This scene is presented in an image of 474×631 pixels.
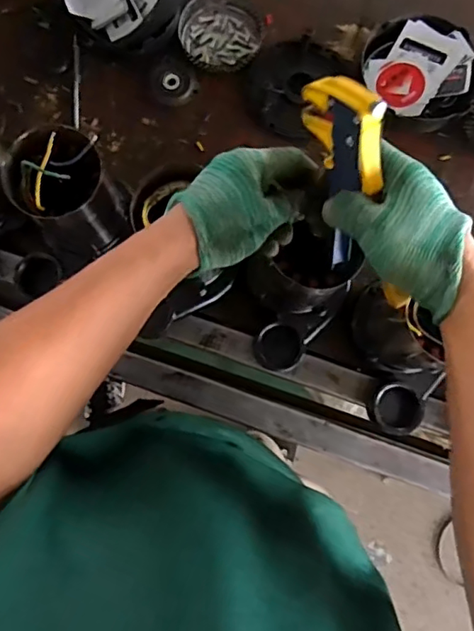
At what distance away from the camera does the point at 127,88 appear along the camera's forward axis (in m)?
0.675

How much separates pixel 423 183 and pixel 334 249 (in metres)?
0.114

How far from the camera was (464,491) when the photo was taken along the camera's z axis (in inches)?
14.02

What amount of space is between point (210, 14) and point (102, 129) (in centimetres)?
20.9

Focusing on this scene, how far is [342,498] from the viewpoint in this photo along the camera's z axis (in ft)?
4.564

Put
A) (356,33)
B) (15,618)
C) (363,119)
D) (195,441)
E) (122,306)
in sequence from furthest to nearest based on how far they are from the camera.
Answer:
(356,33) → (195,441) → (122,306) → (363,119) → (15,618)

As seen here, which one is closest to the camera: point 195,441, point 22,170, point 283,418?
point 195,441

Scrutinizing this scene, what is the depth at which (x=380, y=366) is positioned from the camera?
633 millimetres

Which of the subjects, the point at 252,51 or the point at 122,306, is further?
the point at 252,51

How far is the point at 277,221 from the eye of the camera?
437 millimetres

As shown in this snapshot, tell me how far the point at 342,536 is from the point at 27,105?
0.600 m

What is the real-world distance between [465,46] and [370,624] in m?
0.614

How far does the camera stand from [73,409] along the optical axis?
369 mm

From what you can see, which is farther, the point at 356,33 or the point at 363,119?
the point at 356,33

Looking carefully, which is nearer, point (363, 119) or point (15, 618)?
point (15, 618)

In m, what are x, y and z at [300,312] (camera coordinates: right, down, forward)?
(0.071, -0.005, 0.625)

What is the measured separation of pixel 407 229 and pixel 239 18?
0.478 metres

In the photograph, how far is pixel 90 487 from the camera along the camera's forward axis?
13.95 inches

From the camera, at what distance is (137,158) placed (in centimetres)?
67.4

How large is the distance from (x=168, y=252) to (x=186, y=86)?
0.381m

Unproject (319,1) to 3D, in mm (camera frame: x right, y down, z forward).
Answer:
(111, -419, 696)

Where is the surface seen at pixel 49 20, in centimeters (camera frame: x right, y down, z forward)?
(-24.8, -38.9, 68.2)

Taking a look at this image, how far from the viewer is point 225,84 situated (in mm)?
678
